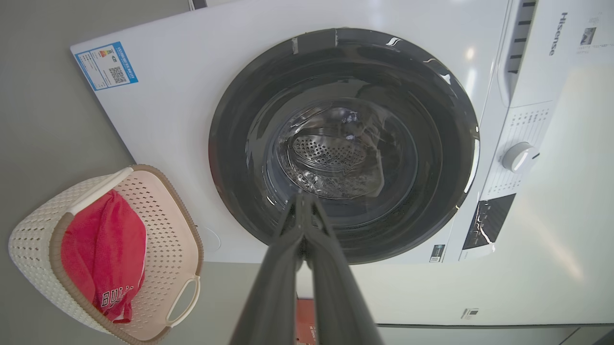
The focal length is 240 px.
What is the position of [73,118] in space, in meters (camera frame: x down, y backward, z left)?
(-0.089, -0.429, 0.440)

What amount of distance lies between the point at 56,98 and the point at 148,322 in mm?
450

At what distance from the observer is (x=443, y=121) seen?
37.2 cm

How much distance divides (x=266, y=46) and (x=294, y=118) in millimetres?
133

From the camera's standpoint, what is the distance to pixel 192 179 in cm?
53.0

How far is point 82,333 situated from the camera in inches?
15.51

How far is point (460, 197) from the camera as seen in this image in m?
0.440

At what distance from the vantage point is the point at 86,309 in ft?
0.979

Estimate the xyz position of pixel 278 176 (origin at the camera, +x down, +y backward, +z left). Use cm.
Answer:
(2.4, -51.2, 5.7)

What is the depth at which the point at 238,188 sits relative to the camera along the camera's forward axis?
49.4cm

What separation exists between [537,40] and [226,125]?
0.490m

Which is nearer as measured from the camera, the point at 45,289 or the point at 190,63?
the point at 45,289

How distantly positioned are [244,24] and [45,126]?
0.387 m

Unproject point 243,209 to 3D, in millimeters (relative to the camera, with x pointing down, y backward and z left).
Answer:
(98, -516, 134)

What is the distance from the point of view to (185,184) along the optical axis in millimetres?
541

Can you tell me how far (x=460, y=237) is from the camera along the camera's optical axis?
0.528 metres

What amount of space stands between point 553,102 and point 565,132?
0.373 feet

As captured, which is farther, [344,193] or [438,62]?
[344,193]

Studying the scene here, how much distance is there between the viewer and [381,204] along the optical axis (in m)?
0.524

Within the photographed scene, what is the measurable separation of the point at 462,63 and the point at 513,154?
0.197 metres
